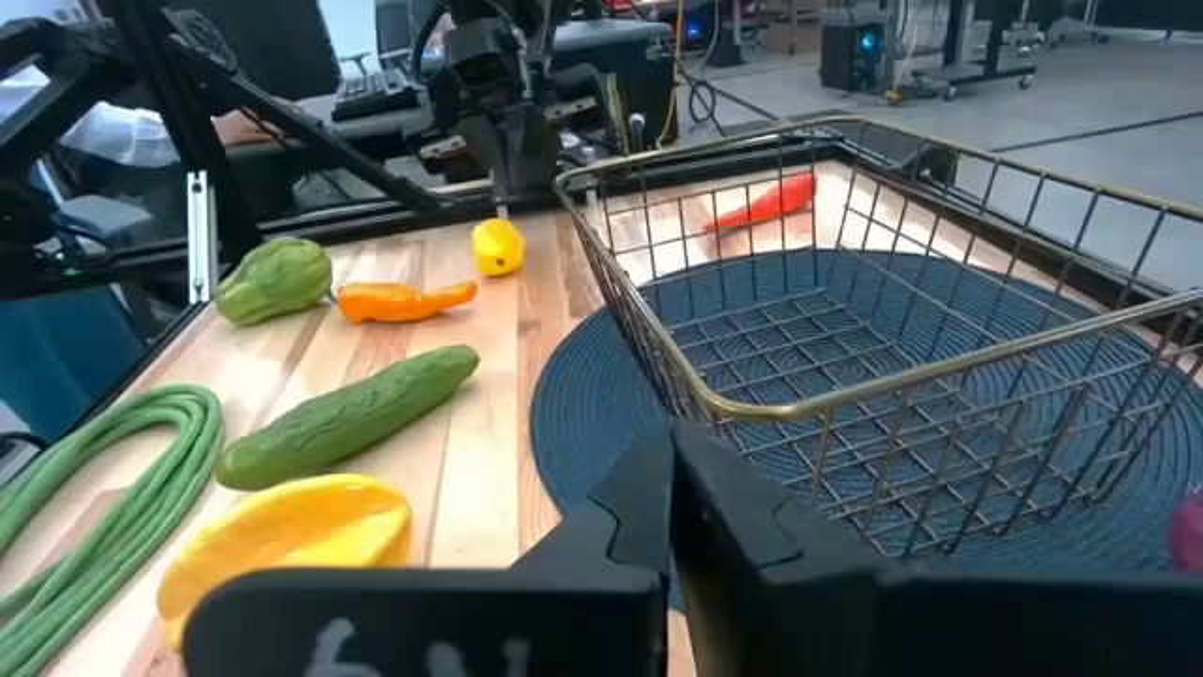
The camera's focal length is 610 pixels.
Does the right half of the photo contain more or less of the green cucumber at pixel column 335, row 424 than the left half?
A) more
B) less
Answer:
B
Working up from the photo's lower edge, would the carrot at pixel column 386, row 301 be met later than the green cucumber?
A) yes
B) no
Answer:
A
Which side edge of the image is the green cucumber not close to, right or left?
A) right
B) left
Answer:
A
If y counts upward from the bottom of the image, does max(y of the carrot, y of the green cucumber) equal the y of the carrot?
A) no
B) yes
Answer:
B
Turning the image 90 degrees clockwise, in which half would the carrot land, bottom or top?
A) bottom
B) top
Answer:
B
